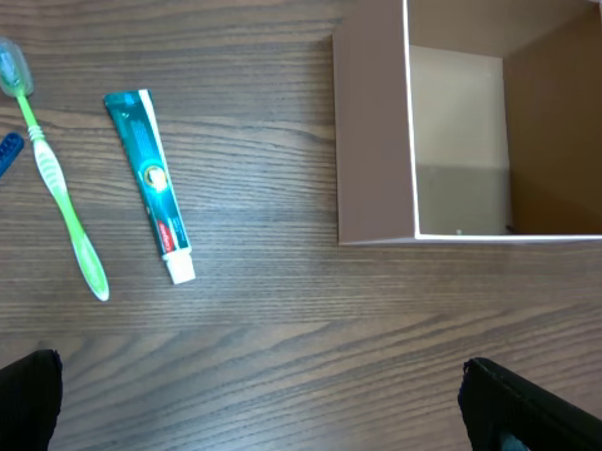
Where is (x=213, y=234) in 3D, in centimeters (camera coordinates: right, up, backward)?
(-6.7, -0.7, -30.6)

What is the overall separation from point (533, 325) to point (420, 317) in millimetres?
126

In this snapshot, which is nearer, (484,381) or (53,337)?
(484,381)

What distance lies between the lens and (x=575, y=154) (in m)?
0.347

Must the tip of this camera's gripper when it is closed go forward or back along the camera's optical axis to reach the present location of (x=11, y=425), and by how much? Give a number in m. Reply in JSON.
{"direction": "back", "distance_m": 0.022}

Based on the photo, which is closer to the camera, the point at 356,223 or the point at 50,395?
the point at 50,395

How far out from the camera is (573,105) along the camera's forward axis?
0.351 metres

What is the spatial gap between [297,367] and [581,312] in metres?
0.303

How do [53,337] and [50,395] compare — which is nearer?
[50,395]

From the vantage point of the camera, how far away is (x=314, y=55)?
1.145 feet

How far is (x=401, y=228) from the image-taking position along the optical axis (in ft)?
0.840

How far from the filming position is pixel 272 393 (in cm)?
31.1

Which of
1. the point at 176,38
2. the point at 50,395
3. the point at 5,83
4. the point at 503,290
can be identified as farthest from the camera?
the point at 503,290

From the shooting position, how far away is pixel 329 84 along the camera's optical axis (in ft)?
1.154

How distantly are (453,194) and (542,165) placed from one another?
3.03 inches

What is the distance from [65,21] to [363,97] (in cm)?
22.4

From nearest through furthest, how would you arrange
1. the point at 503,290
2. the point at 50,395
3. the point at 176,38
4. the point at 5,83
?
the point at 50,395 < the point at 5,83 < the point at 176,38 < the point at 503,290

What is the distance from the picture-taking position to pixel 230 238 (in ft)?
1.017

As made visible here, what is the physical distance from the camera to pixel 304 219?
33.3 centimetres

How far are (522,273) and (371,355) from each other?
0.578 feet

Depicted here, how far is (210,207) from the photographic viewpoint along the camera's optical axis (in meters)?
0.307

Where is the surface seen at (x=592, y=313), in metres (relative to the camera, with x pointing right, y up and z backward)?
(0.291, -0.089, -0.434)

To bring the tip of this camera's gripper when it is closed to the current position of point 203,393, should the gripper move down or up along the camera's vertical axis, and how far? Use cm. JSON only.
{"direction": "down", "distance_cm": 9.0}

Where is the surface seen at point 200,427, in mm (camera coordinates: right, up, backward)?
(-74, -148, -290)

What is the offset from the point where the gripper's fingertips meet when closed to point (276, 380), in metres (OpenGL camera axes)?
(-0.010, -0.086, -0.219)

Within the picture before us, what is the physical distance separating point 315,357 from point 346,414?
5.4 centimetres

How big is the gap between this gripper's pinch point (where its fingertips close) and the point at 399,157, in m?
0.192
